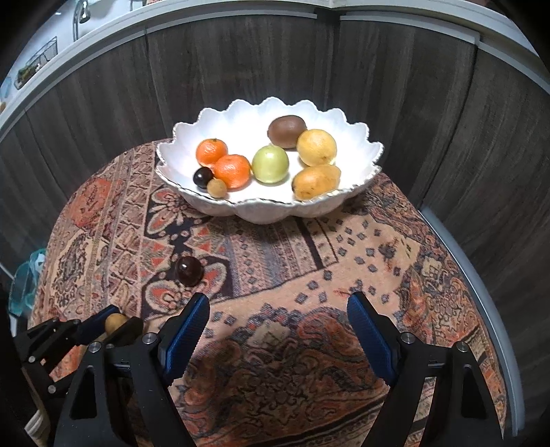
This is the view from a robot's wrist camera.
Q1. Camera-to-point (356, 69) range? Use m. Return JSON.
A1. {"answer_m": 0.338}

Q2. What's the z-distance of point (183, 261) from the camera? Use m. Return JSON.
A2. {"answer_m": 0.176}

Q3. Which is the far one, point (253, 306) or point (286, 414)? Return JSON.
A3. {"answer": "point (253, 306)"}

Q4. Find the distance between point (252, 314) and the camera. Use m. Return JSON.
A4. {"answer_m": 0.169}

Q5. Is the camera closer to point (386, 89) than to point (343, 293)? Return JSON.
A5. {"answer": false}

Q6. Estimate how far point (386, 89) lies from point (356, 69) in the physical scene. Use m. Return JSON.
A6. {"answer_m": 0.103}

